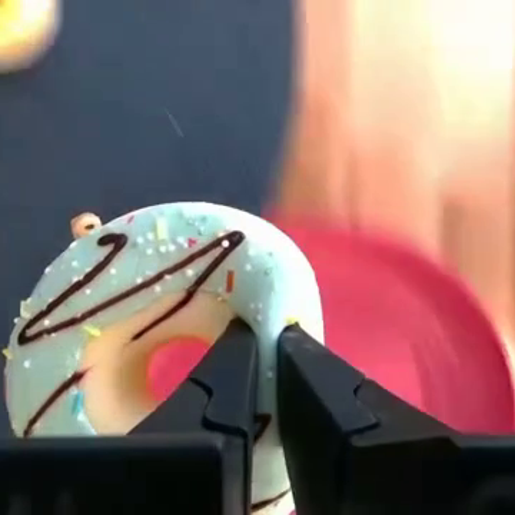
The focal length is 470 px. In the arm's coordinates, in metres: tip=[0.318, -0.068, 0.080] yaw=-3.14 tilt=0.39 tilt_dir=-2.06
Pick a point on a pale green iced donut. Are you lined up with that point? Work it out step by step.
Pale green iced donut: pixel (143, 322)
Spot straight below the gripper: (205, 300)
Error right in the picture ≈ -0.027 m
Error up in the picture ≈ 0.004 m
Picture right, in the arm's axes = (cos(yaw), sin(yaw)) = (cos(-3.14), sin(-3.14)) = (-1.000, -0.002)
Picture up, in the arm's axes = (-sin(yaw), cos(yaw)) = (0.002, -1.000)
Move = error right × picture right + error up × picture up = -0.027 × (-1.000, -0.002) + 0.004 × (0.002, -1.000) = (0.027, -0.004) m
New position = tip + move = (0.318, -0.068) + (0.027, -0.004) = (0.345, -0.072) m
Distance to move = √(0.027² + (-0.004)²) = 0.027 m
Lined up (within 0.02 m)? 0.027 ≥ 0.02, so no
